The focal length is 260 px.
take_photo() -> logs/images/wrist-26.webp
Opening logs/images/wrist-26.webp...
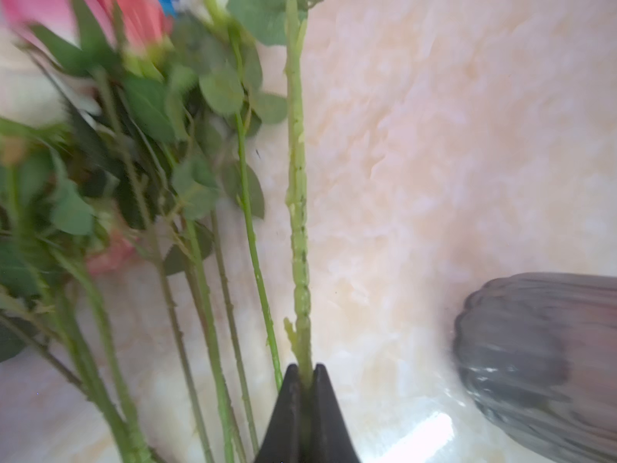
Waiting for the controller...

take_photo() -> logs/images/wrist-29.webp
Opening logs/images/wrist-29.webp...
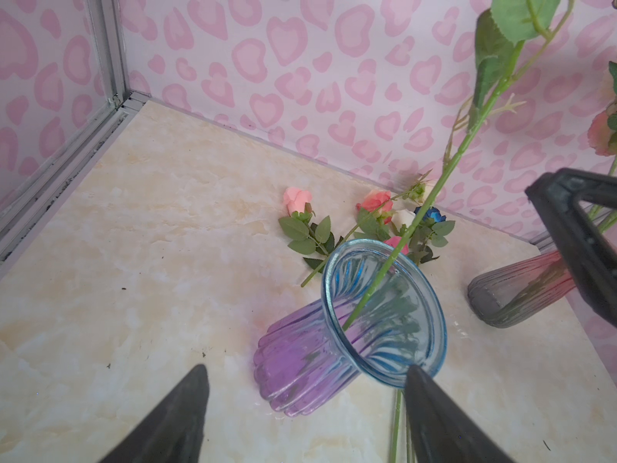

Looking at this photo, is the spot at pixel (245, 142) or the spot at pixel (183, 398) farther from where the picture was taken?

spot at pixel (245, 142)

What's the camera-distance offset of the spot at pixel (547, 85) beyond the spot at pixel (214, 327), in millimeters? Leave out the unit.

171

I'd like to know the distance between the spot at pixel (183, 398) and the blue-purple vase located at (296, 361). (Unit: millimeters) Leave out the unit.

182

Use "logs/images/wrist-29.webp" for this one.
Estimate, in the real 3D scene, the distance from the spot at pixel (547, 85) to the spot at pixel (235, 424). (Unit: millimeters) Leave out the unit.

754

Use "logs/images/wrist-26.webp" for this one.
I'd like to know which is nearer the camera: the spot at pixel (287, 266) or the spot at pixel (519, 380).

spot at pixel (519, 380)

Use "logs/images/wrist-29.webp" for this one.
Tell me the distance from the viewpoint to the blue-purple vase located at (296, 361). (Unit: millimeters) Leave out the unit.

243

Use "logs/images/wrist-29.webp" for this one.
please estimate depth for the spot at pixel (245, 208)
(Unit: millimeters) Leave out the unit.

463

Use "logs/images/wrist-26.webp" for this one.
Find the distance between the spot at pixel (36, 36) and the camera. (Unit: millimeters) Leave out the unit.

138

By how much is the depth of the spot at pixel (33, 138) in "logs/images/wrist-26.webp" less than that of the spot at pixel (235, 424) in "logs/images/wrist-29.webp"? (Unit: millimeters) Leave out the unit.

137

